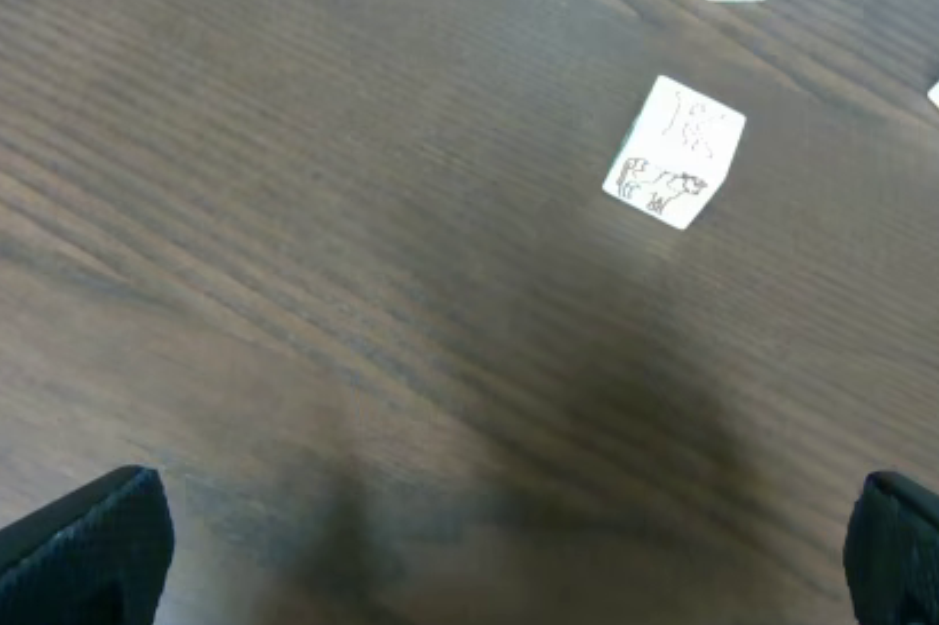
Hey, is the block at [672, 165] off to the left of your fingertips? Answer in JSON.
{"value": false}
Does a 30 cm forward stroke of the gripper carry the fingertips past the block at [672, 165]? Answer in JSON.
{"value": true}
